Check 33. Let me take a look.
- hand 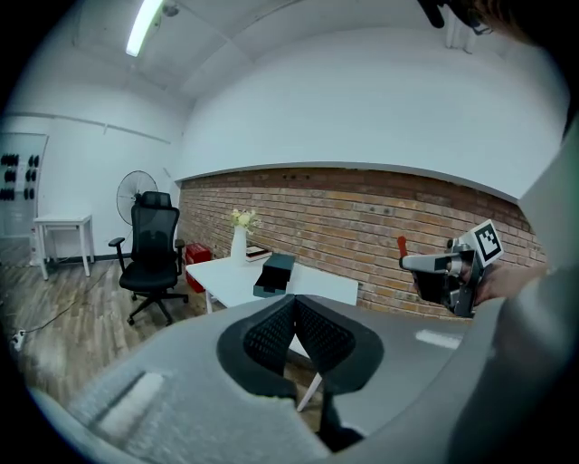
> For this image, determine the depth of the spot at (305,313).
0.086 metres.
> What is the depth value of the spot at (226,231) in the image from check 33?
1.370 metres.
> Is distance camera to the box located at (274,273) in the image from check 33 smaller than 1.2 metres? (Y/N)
Y.
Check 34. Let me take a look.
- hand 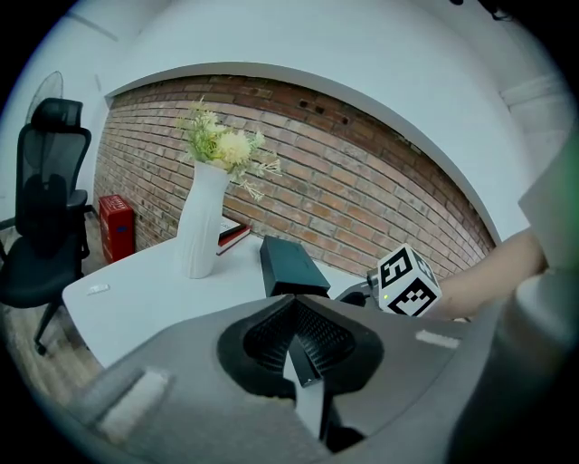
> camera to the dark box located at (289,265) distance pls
0.356 metres.
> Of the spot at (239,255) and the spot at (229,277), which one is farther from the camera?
The spot at (239,255).
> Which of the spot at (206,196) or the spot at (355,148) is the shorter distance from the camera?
The spot at (206,196).
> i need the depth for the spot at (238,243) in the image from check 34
0.484 metres.
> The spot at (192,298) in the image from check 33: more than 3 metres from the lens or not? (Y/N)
N.
